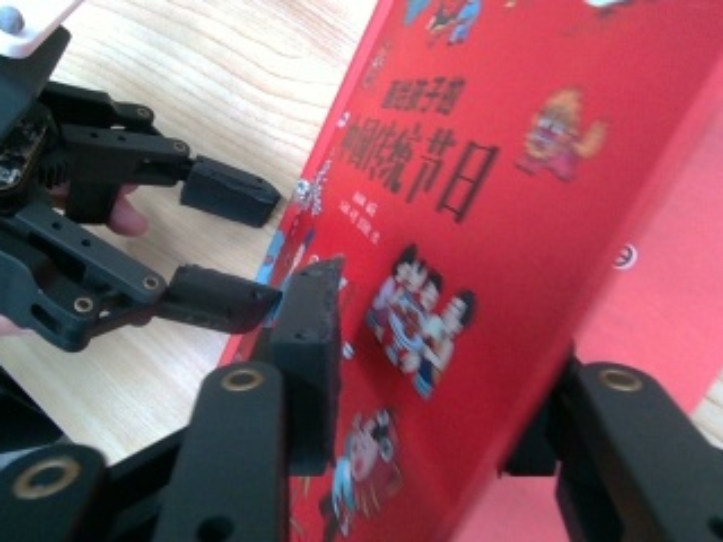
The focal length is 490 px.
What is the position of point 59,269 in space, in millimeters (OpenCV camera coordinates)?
(-97, 0, 157)

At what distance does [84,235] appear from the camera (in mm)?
156

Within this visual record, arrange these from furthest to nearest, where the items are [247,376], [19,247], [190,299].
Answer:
[190,299] → [19,247] → [247,376]

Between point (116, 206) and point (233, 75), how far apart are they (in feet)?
0.285

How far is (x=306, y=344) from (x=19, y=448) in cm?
54.1

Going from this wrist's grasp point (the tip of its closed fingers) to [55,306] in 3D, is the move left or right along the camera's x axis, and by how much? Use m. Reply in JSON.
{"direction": "left", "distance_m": 0.096}

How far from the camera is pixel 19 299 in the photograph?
14.1 centimetres

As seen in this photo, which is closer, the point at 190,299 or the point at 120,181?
the point at 190,299

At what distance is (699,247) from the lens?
172mm

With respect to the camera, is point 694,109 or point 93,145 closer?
point 694,109

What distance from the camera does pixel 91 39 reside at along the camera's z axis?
27.9 cm

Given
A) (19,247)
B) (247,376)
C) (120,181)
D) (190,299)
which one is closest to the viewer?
(247,376)

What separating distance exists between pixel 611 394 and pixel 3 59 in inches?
6.03

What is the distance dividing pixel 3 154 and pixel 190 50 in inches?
5.17

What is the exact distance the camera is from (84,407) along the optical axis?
291mm

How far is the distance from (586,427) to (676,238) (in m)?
0.141

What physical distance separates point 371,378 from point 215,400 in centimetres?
6.3

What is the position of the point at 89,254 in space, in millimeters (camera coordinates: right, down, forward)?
(-85, -5, 153)

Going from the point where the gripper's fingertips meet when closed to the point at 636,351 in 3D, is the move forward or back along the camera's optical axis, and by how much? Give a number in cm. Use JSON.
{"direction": "forward", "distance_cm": 5.9}

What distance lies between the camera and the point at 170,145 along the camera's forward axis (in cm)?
20.0

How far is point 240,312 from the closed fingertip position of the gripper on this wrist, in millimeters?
84

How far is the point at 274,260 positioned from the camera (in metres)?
0.224

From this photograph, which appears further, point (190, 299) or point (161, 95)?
point (161, 95)

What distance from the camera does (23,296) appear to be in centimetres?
14.1

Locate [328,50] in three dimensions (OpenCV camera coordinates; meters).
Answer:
(-0.015, -0.100, 0.223)

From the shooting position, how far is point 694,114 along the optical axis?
2.63 inches

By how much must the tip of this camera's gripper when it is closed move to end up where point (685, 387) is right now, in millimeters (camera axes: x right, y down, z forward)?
(103, 34, 55)
